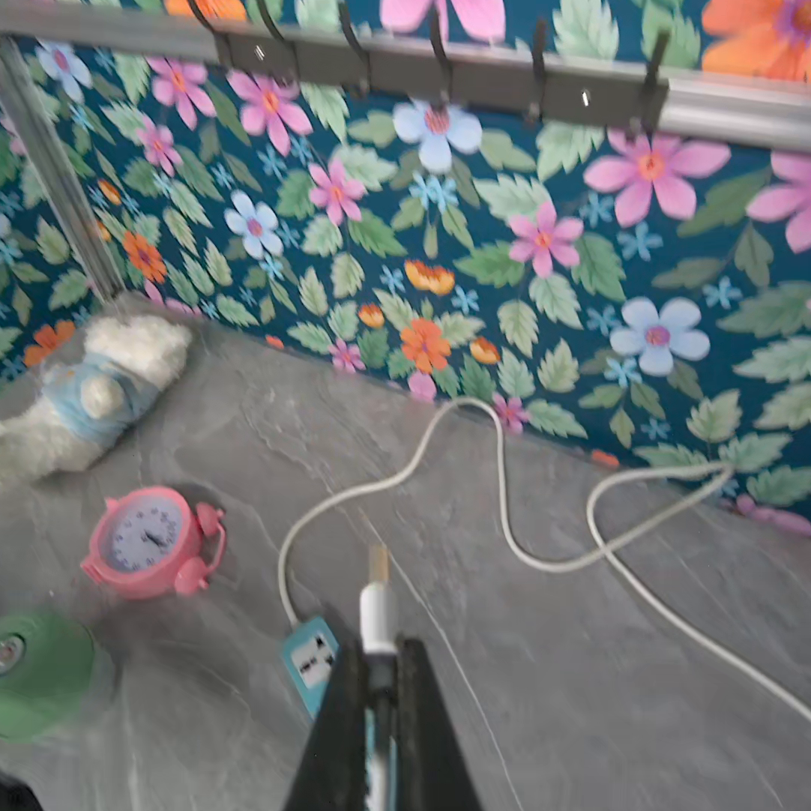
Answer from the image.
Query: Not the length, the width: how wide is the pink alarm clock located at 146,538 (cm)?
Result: Best guess: 13.6 cm.
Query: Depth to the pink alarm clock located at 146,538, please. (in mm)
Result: Around 555 mm.
